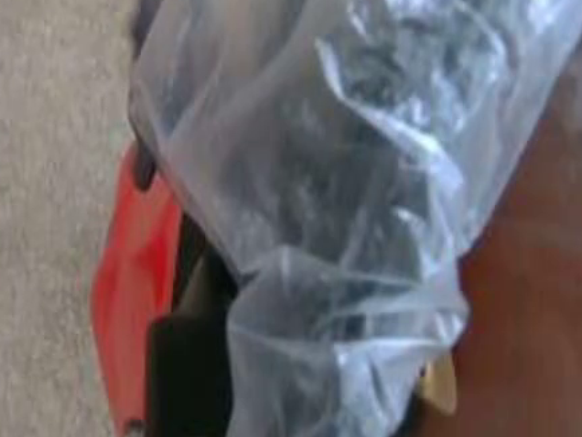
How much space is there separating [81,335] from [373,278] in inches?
14.15

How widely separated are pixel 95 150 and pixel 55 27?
6.5 centimetres

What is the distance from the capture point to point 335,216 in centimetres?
8.6

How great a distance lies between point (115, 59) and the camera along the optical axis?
440mm

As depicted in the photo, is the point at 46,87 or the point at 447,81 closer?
the point at 447,81

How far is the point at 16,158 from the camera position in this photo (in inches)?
15.61

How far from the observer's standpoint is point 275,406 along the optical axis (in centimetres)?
8.3

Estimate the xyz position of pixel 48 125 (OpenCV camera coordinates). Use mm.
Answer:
(-156, -46, 410)

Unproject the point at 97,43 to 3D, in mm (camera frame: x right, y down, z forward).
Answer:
(-130, -89, 434)

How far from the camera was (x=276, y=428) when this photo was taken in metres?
0.082

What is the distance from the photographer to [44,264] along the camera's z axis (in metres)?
0.400

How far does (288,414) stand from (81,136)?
0.371 m

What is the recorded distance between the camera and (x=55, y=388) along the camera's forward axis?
1.298ft

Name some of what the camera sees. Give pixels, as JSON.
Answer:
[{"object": "crinkly clear bag", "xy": [361, 156]}]

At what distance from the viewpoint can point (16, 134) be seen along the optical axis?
398 millimetres
